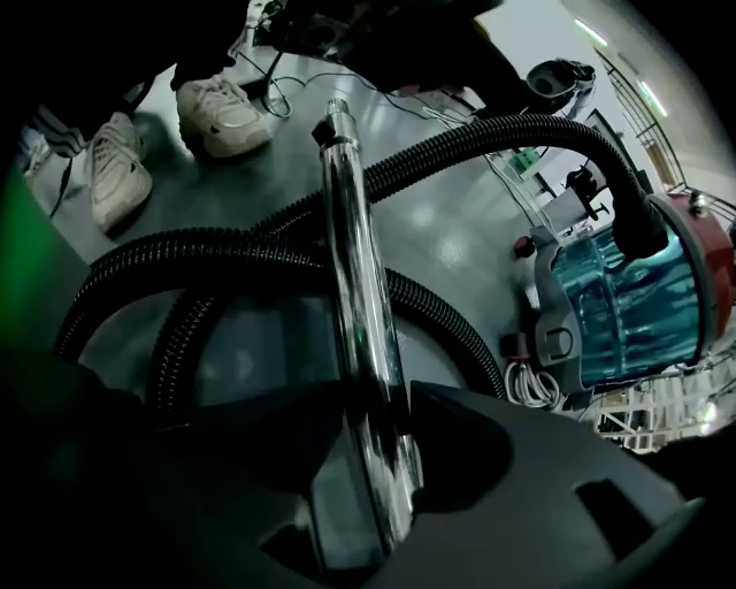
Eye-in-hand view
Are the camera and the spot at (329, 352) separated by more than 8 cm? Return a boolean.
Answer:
true
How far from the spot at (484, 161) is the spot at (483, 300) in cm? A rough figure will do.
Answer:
66
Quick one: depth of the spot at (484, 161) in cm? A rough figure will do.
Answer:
52
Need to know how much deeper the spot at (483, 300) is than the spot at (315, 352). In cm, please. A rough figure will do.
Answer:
10
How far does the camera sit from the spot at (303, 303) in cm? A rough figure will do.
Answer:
16
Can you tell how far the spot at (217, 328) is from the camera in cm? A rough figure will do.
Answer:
13
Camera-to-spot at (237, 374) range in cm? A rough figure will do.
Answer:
13
